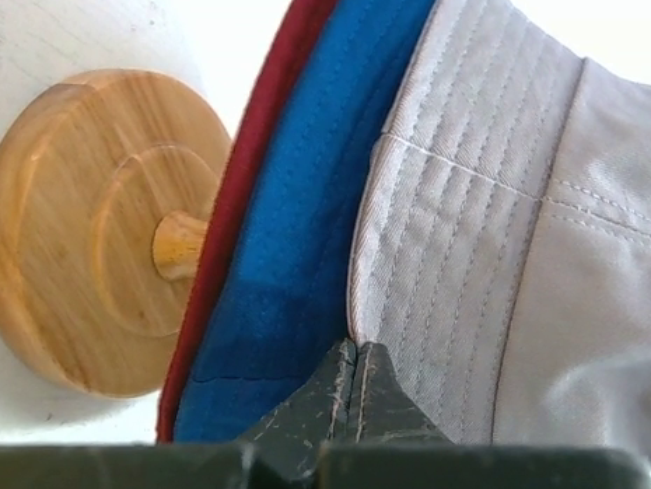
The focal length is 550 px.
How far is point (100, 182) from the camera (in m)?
0.225
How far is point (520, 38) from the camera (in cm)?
16.9
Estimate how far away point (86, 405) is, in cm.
26.2
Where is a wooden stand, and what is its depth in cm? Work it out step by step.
Position in the image: (104, 175)
Edges: (47, 378), (133, 71)
Size in pixels = sqrt((133 - 47)^2 + (378 - 71)^2) = 319 px
Physical size: about 13.5 cm
Depth = focal length * physical size / size in pixels = 550 * 13.5 / 319 = 23.3 cm
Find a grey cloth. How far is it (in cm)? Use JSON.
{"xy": [595, 252], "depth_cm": 16.0}
